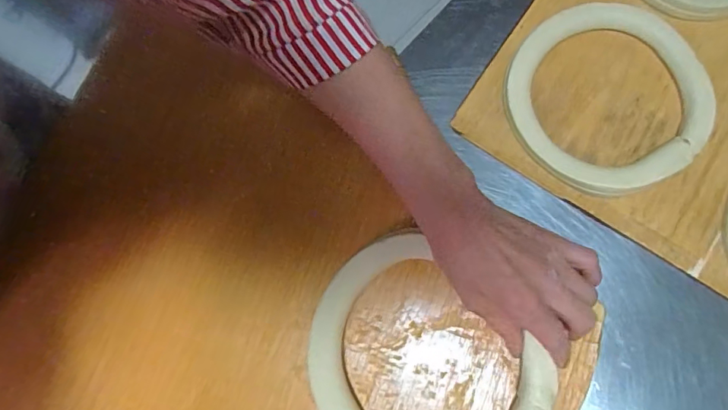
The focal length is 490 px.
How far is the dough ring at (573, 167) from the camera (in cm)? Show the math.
Edges: (504, 99), (715, 99)
True span ≈ 18.4 cm
Apparent span = 715 - 504 = 211 px
Depth = focal length · true span / apparent span = 490 · 18.4 / 211 = 42.7 cm
